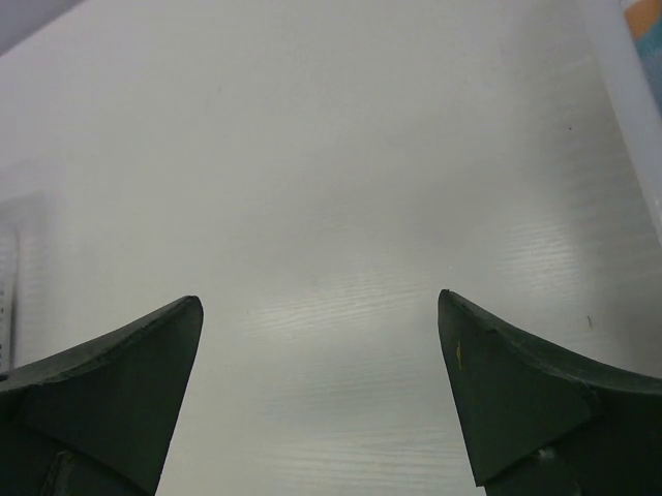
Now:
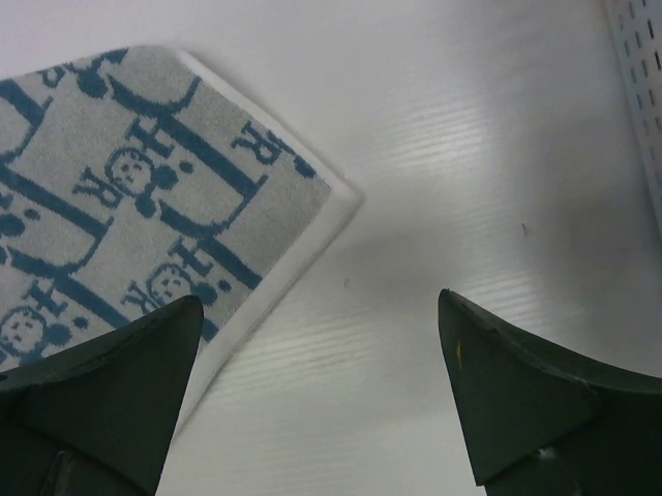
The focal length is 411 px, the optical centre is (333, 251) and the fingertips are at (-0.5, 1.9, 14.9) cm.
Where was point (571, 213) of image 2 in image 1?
[629, 310]
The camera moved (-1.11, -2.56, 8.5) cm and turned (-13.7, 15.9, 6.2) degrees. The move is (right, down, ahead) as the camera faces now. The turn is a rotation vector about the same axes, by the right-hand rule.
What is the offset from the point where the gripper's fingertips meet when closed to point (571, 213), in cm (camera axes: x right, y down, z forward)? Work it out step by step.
In image 1: (629, 310)
Lens distortion: small
Without the rotation = (629, 310) rotated by (13.7, -15.9, -6.2) degrees = (481, 187)
Disparity in x = 481 − 571 = -90 px
Pixels from centre = 481 − 333 = 148 px
Depth = (focal length × move right − pixels from centre × move ahead) / disparity = (411 × (-1.11) − 148 × 8.5) / (-90) = (-456.21 − 1258) / (-90) = -1714.21 / (-90) = 19.0 cm
Right of the camera = (x − centre x) × depth / focal length = (571 − 333) × 19.0 / 411 = 11.0 cm
Down from the camera = (y − centre y) × depth / focal length = (213 − 251) × 19.0 / 411 = -1.8 cm
Offset = (right, down, depth) − fingertips = (11.0, -1.8, 19.0) − (-0.5, 1.9, 14.9) = (11.5, -3.7, 4.1) cm
Would the fingertips close on that exact spot? no
